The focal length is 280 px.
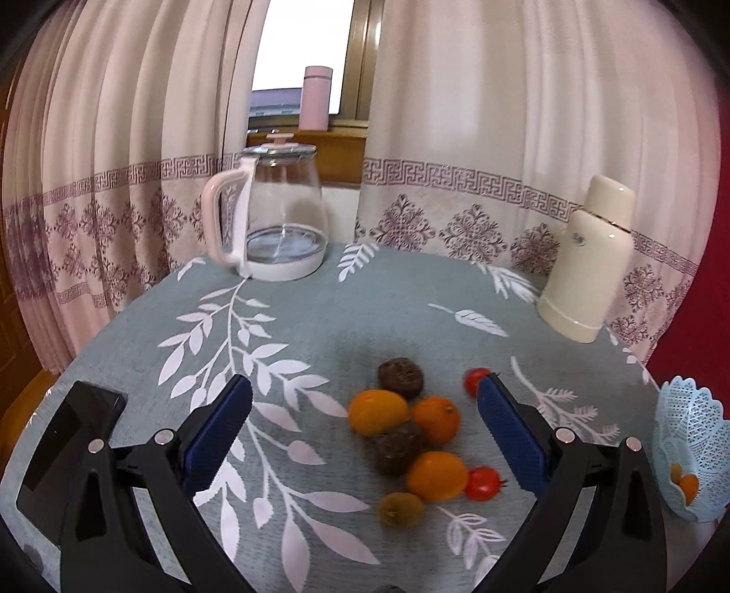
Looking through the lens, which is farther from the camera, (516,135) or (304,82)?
(304,82)

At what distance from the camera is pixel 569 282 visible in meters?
0.330

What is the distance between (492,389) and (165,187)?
705mm

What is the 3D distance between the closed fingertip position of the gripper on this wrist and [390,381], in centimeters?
11.1

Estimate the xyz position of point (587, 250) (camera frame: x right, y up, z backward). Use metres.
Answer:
(0.313, 0.068, -0.294)

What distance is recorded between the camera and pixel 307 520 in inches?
5.27

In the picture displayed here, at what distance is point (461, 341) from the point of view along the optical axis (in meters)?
0.307

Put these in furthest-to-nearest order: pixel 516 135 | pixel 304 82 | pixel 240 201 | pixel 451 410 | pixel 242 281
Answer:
1. pixel 304 82
2. pixel 516 135
3. pixel 242 281
4. pixel 240 201
5. pixel 451 410

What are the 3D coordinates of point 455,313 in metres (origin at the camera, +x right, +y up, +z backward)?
(0.124, -0.018, -0.359)

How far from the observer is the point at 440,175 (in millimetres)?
508

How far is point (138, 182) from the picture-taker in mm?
466

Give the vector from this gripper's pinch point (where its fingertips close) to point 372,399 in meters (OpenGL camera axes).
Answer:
(0.008, -0.038, -0.064)

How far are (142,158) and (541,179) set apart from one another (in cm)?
91.6

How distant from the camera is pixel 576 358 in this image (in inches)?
11.54

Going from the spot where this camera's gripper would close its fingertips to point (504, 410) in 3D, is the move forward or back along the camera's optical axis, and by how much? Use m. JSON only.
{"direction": "back", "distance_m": 0.045}

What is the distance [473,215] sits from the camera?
0.527 meters

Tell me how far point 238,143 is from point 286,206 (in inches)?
11.47

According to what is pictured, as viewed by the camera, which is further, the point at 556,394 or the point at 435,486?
the point at 556,394

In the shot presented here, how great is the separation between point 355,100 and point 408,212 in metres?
0.347

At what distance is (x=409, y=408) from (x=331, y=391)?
6.9cm

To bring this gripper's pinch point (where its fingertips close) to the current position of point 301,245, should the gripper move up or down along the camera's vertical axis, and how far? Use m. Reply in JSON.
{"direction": "up", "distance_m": 0.113}

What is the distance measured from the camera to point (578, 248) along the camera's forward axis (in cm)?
30.5

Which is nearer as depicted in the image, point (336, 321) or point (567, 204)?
point (336, 321)

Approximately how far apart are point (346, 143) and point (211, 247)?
0.357 m

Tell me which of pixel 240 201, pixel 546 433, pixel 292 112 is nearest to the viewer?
pixel 546 433

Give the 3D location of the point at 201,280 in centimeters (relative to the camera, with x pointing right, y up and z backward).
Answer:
(-23.4, 2.8, -36.0)

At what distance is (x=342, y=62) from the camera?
0.527 metres
